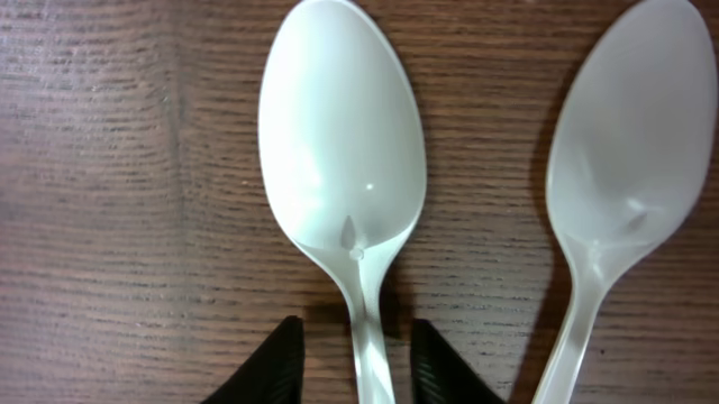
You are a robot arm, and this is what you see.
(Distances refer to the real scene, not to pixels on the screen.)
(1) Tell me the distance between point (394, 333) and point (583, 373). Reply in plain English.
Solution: A string stretched from point (394, 333) to point (583, 373) would measure 58 mm.
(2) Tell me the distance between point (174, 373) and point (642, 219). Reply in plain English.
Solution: A string stretched from point (174, 373) to point (642, 219) would measure 130 mm.
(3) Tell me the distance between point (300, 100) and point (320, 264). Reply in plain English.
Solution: A string stretched from point (300, 100) to point (320, 264) would measure 38 mm.
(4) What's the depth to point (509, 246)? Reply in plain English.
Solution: Point (509, 246) appears at a camera distance of 95 mm.
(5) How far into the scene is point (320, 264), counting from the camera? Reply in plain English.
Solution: Relative to the camera, point (320, 264) sits at a depth of 88 mm.
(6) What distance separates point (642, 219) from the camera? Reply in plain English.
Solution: Seen from the camera, point (642, 219) lies at a depth of 87 mm.
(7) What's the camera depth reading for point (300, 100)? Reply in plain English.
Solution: Point (300, 100) has a depth from the camera of 77 mm.
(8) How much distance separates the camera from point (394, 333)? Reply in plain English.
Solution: Point (394, 333) lies at roughly 101 mm from the camera.
